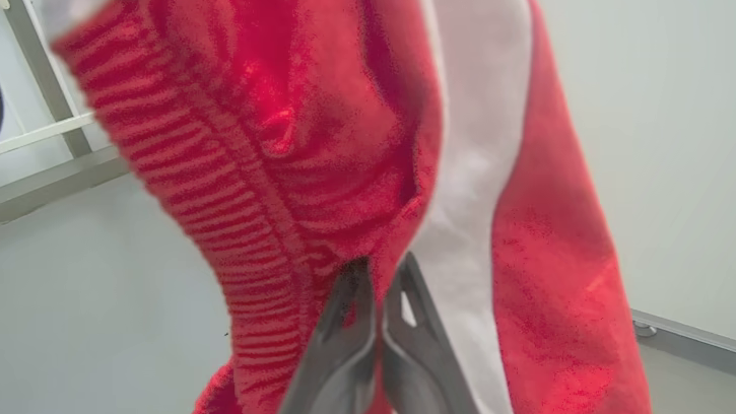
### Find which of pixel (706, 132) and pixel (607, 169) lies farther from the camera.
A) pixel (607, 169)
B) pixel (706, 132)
A

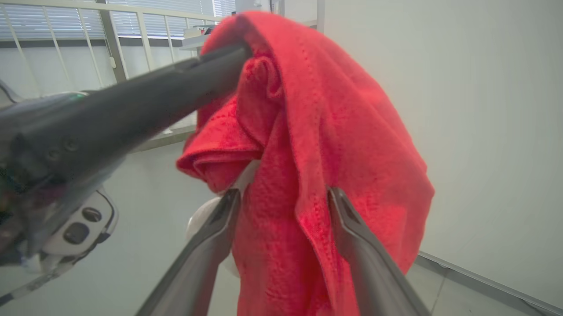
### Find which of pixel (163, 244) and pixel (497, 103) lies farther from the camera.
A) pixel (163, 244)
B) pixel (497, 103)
A

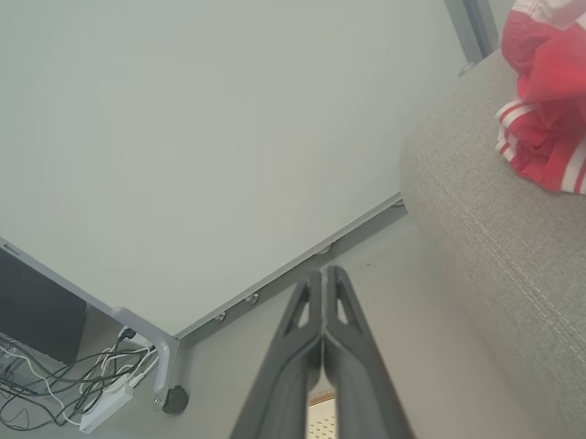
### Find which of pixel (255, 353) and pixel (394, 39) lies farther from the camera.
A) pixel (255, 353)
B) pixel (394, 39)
A

